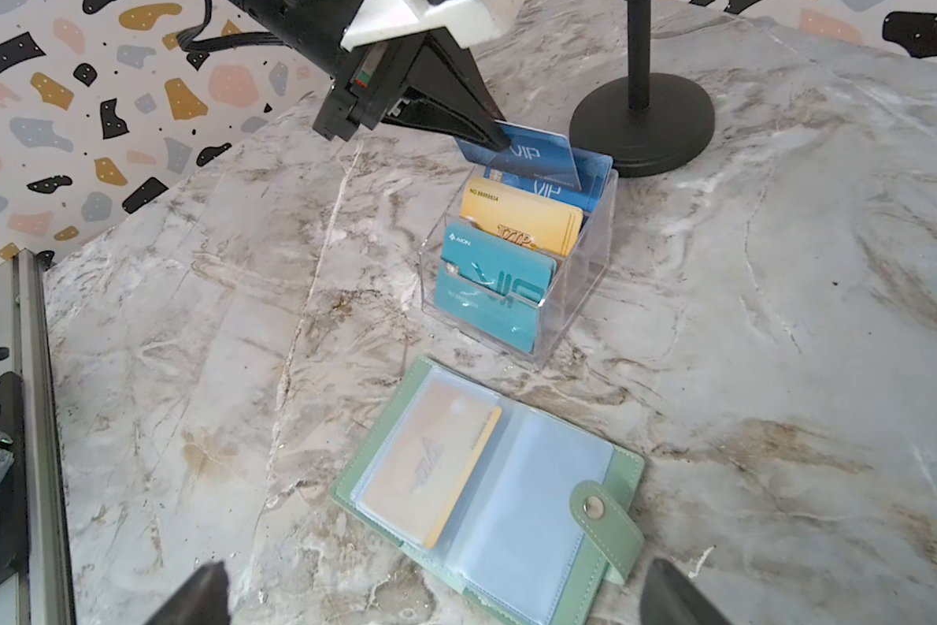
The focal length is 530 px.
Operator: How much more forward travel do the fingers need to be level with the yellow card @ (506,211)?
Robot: 284 mm
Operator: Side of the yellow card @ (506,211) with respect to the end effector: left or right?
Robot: right
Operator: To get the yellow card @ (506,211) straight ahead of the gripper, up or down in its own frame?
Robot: down
